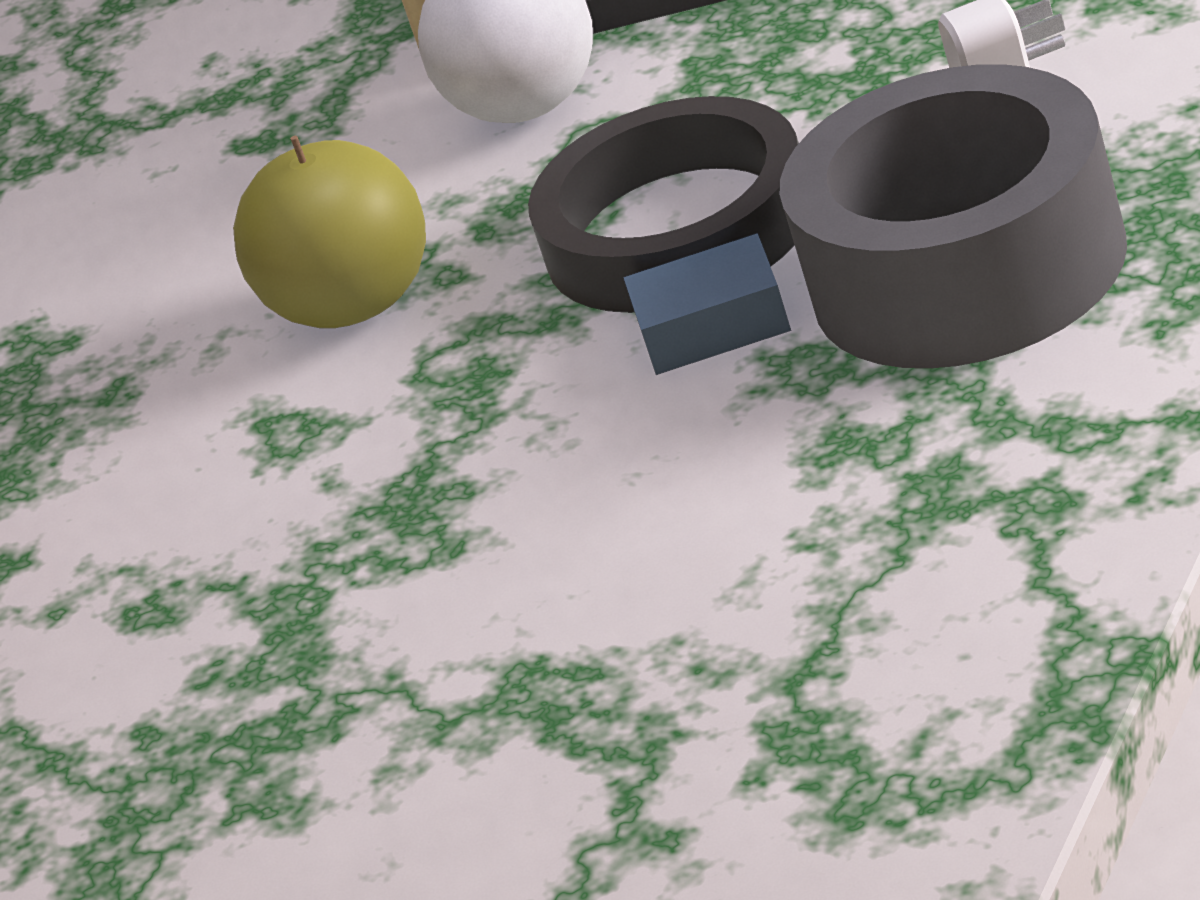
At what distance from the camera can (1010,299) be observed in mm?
1416

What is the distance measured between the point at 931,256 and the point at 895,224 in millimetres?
21

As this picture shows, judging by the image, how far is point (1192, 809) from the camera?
2404 millimetres

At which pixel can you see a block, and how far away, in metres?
(707, 304), 1.463 metres

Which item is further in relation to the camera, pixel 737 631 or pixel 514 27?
pixel 514 27

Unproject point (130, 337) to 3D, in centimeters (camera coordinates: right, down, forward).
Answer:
(-17.1, -4.1, 158.6)

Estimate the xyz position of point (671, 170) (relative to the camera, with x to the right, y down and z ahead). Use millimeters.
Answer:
(26, -101, 1572)

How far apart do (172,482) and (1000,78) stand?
1.038 feet

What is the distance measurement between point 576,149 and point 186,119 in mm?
214

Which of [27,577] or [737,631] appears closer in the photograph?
[737,631]

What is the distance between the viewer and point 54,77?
1765 mm

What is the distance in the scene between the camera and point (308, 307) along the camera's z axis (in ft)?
4.998

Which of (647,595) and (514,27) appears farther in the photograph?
(514,27)

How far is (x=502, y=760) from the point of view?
132.7 centimetres

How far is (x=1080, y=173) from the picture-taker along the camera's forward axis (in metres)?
1.415

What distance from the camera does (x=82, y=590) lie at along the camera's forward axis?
146.3 centimetres

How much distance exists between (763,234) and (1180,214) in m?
0.144

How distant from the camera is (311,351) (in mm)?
1545
